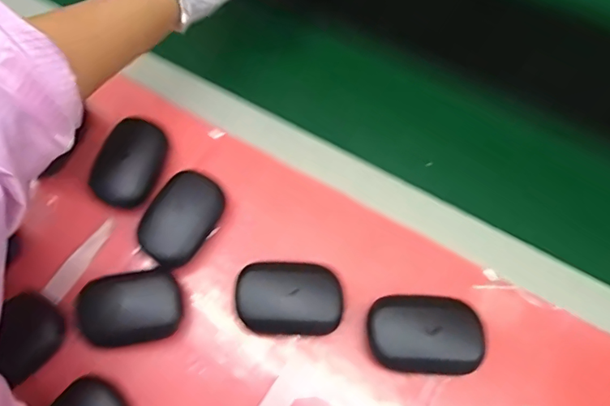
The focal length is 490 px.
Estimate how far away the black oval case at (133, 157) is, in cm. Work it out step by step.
Edge pixels: (149, 121), (107, 204)
True span ≈ 8.4 cm
Span in the image = √((149 - 107)² + (204 - 121)²) = 93 px
Depth = focal length × true span / span in the image = 490 × 8.4 / 93 = 44.3 cm
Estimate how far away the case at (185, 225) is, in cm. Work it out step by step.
Edge pixels: (210, 178), (152, 258)
True span ≈ 8.5 cm
Span in the image = √((210 - 152)² + (258 - 178)²) = 99 px
Depth = focal length × true span / span in the image = 490 × 8.5 / 99 = 42.1 cm
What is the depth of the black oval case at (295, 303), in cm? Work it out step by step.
Edge pixels: (235, 299), (343, 299)
True span ≈ 8.6 cm
Span in the image = 343 - 235 = 108 px
Depth = focal length × true span / span in the image = 490 × 8.6 / 108 = 39.0 cm
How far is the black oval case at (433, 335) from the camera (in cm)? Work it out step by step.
Edge pixels: (367, 332), (485, 338)
True span ≈ 9.0 cm
Span in the image = √((485 - 367)² + (338 - 332)²) = 118 px
Depth = focal length × true span / span in the image = 490 × 9.0 / 118 = 37.4 cm
